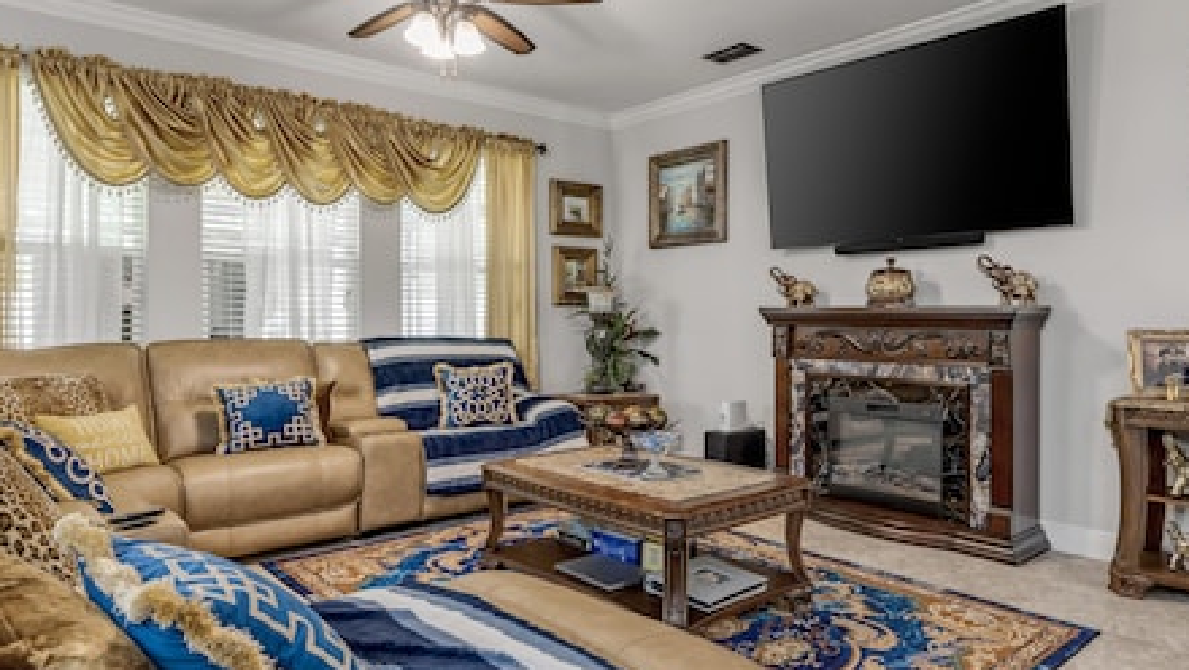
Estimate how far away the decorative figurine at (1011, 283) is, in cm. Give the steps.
Endpoints: (976, 262), (1038, 290)
Real size ≈ 32.6 cm
Size in the image = sqrt((1038 - 976)^2 + (290 - 262)^2) = 68 px
Focal length ≈ 810 px
Depth = focal length * real size / size in the image = 810 * 32.6 / 68 = 388.3 cm
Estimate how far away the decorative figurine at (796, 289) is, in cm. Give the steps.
Endpoints: (768, 270), (819, 293)
Real size ≈ 32.7 cm
Size in the image = sqrt((819 - 768)^2 + (293 - 270)^2) = 56 px
Depth = focal length * real size / size in the image = 810 * 32.7 / 56 = 473.0 cm
